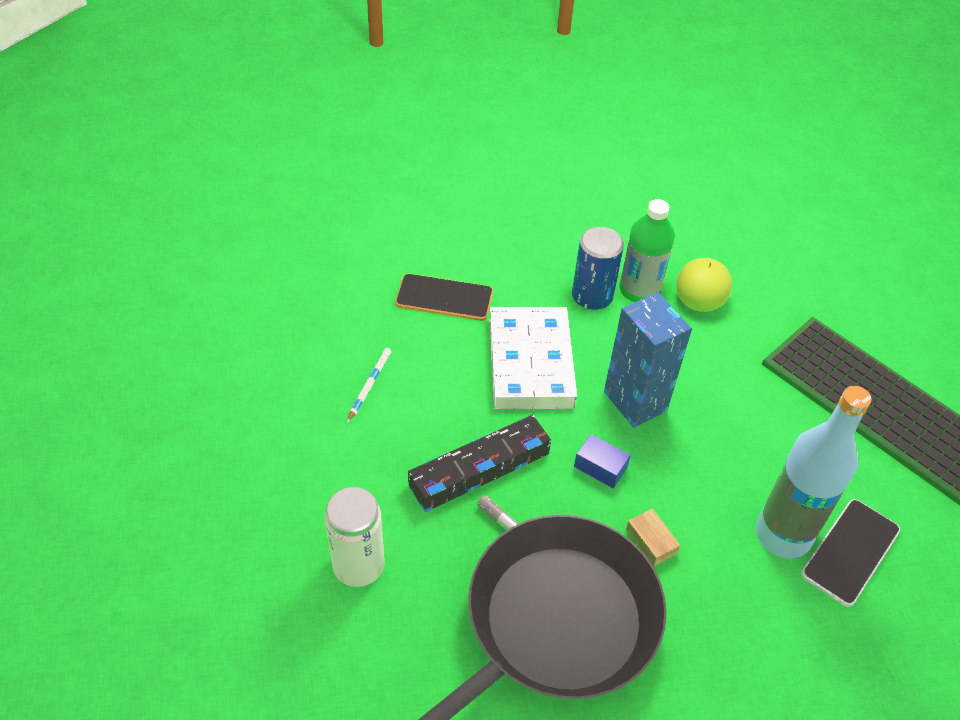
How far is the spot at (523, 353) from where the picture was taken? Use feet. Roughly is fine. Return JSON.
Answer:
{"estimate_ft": 5}
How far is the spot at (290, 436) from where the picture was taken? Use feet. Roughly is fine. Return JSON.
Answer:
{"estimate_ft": 5}
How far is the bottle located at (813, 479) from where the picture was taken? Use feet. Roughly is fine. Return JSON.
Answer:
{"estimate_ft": 4}
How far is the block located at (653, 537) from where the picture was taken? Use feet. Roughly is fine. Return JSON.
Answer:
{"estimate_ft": 4}
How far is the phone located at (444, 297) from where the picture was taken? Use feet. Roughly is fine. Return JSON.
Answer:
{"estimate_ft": 5}
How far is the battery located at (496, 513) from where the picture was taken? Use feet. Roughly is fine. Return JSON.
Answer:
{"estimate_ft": 4}
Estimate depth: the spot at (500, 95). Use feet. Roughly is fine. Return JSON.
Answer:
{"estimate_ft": 6}
